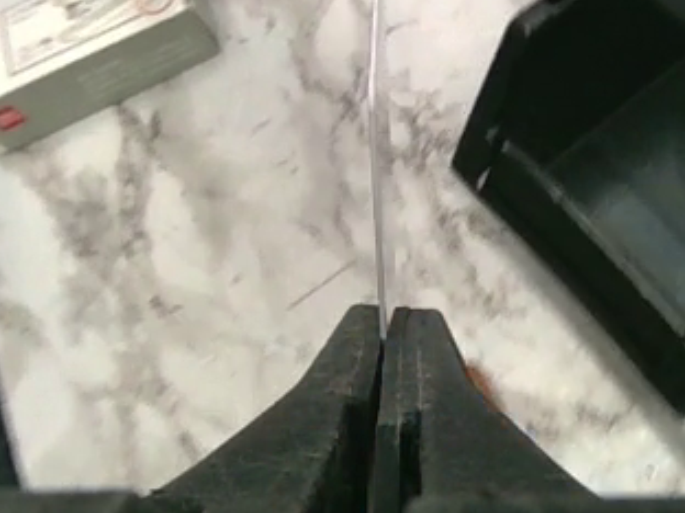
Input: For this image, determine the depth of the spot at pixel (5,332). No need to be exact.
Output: 16 in
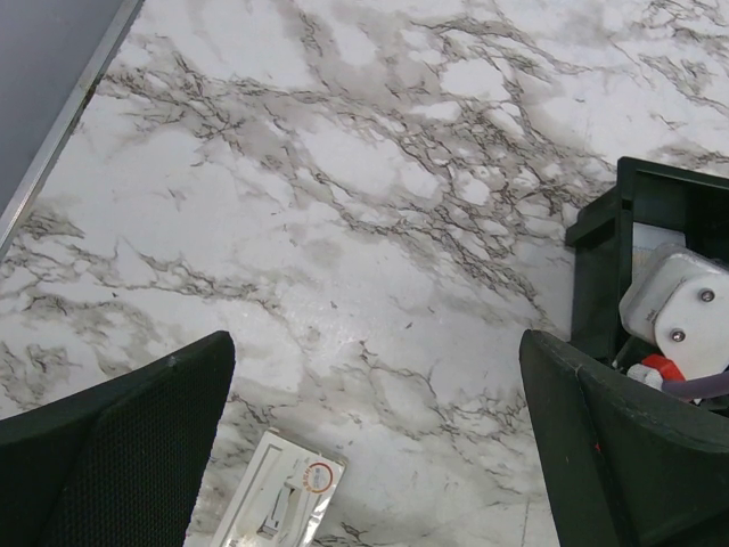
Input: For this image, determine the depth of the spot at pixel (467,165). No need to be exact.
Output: 15 in
